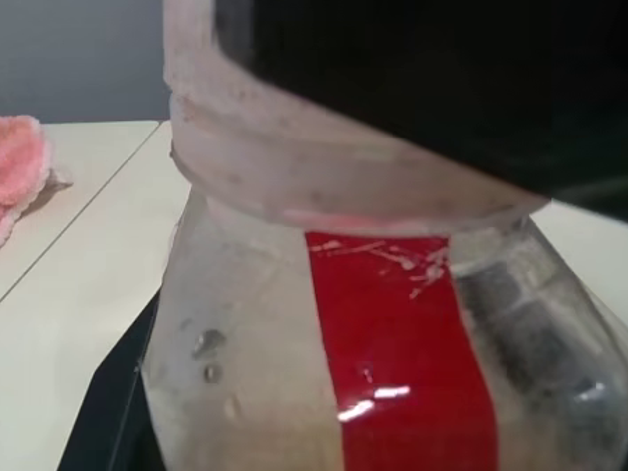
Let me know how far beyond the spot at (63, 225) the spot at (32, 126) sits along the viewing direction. Around 0.16 m, I think.
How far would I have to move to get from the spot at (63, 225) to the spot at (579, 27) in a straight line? I'd say 0.39 m.
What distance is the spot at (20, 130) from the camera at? Close to 0.53 m.
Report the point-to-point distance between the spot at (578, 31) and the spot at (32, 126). The distance is about 0.59 m.
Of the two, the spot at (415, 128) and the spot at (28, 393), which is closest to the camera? That's the spot at (415, 128).
